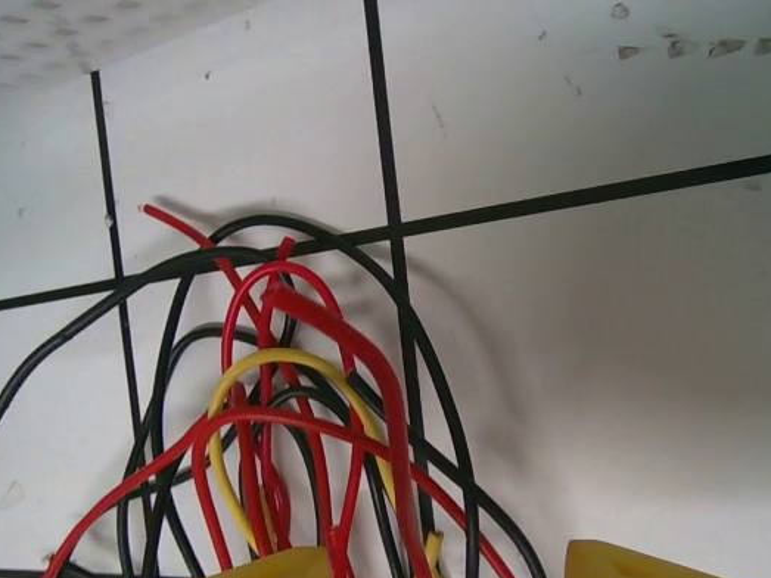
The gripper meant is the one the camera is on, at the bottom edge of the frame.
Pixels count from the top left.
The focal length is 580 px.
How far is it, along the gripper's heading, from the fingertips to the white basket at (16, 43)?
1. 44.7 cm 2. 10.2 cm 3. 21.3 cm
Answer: 2. 10.2 cm
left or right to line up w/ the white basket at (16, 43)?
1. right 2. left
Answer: 2. left
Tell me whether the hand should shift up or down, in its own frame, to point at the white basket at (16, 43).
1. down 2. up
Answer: 2. up
